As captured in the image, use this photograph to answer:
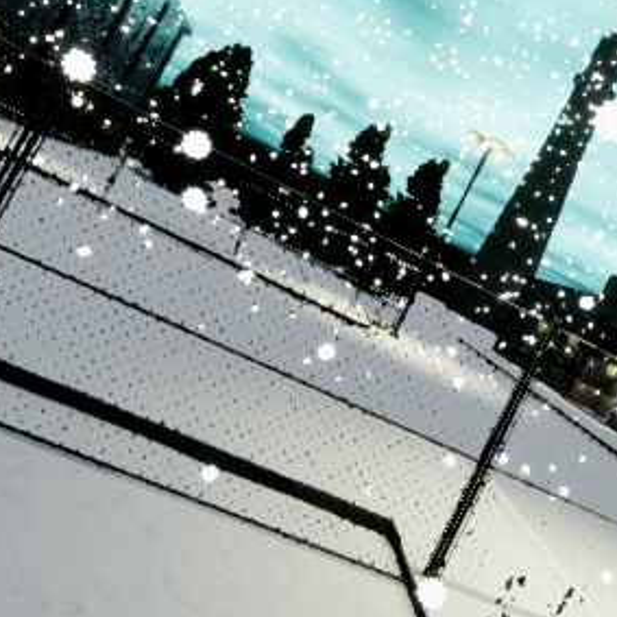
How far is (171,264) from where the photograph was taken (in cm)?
2205

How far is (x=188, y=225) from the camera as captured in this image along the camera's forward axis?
36.8 meters

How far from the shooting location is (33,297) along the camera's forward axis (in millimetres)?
10879

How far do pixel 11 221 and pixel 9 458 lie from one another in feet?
38.8

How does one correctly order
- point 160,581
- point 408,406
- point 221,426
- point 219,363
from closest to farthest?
point 160,581 < point 221,426 < point 219,363 < point 408,406

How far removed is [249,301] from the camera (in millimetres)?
22197

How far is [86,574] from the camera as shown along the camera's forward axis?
5.40m

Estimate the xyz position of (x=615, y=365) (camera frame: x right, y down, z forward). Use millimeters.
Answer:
(19910, 3729, 42655)

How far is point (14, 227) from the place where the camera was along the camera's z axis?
54.4ft

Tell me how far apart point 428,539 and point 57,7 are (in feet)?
158

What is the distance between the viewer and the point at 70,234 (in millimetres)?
19093

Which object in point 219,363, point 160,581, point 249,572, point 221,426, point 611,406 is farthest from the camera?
point 611,406

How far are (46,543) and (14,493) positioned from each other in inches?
25.4

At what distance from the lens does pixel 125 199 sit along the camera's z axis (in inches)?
1272

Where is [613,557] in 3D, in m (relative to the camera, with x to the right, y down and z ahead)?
(5.68, 4.60, 12.54)

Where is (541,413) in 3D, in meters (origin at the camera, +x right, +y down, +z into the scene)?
(10.90, 4.84, 31.47)

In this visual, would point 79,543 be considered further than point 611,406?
No

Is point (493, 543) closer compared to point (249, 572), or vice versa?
point (249, 572)

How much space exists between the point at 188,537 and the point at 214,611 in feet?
3.26

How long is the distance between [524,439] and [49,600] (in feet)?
60.5

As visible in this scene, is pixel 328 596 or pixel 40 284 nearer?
pixel 328 596

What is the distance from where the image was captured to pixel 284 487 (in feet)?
27.6

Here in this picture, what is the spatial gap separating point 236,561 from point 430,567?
2.10 metres
